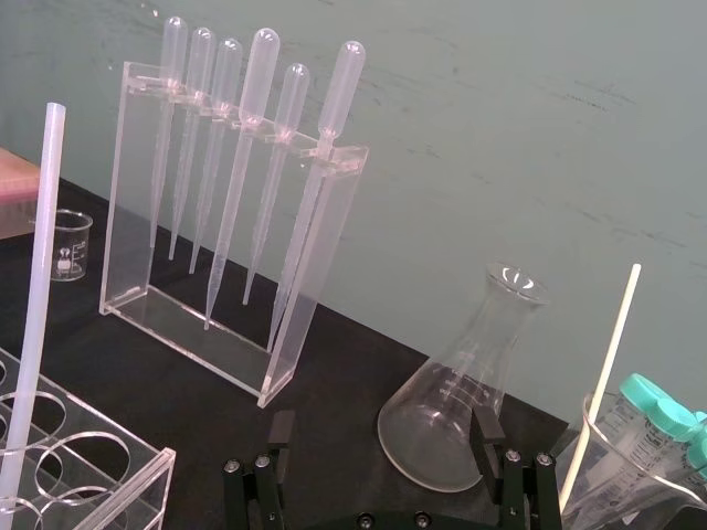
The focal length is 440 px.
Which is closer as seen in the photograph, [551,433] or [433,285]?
[551,433]

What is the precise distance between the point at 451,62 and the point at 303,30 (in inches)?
8.74

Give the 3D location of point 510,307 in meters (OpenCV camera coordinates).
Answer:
(0.090, 0.021, 0.255)

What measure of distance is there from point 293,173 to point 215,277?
437 millimetres

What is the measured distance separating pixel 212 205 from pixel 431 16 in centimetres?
42.7

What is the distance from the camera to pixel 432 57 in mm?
586

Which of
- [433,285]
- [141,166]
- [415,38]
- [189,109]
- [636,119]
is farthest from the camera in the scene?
[433,285]

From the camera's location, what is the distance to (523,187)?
1.968 feet

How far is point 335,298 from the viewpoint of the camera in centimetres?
75.2

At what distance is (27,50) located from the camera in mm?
805

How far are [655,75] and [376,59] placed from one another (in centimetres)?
34.9

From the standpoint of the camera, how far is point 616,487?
9.60 inches

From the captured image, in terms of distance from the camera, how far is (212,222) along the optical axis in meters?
0.70

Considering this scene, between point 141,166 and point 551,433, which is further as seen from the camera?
point 551,433

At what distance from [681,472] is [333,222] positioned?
239 mm

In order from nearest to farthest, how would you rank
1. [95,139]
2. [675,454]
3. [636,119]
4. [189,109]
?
[675,454] < [189,109] < [636,119] < [95,139]

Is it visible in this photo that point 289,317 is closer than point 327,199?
No

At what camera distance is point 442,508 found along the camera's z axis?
281 mm

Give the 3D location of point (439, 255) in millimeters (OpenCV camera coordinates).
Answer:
(125, -25, 669)

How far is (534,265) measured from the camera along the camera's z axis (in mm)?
627

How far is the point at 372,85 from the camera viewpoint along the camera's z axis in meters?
0.62

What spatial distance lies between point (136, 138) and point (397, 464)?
0.28 metres

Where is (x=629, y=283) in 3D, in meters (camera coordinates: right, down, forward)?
(0.183, 0.008, 0.291)
